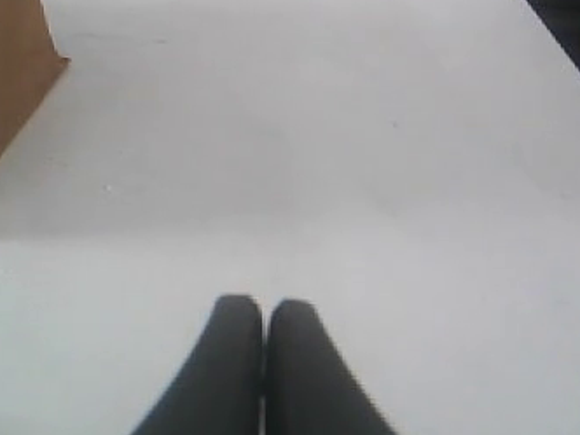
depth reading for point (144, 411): 11.5 inches
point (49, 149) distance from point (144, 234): 2.9 inches
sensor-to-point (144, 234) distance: 14.0 inches
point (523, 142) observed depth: 17.1 inches
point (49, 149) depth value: 15.5 inches
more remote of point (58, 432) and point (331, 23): point (331, 23)
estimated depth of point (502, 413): 12.0 inches
